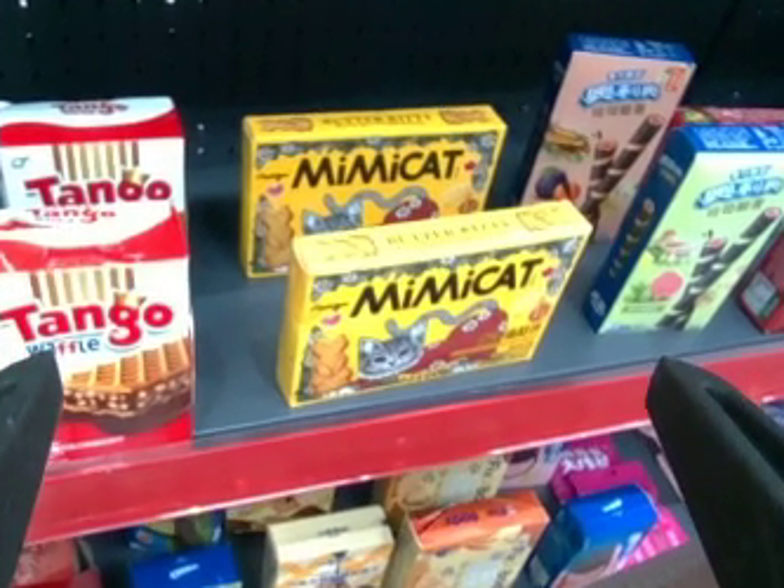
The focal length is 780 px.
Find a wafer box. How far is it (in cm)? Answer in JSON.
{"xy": [728, 179], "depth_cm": 45.4}
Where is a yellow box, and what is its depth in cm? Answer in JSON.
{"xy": [347, 168], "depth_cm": 51.3}
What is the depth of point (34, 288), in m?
0.341
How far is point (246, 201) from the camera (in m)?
0.520
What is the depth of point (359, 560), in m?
0.770
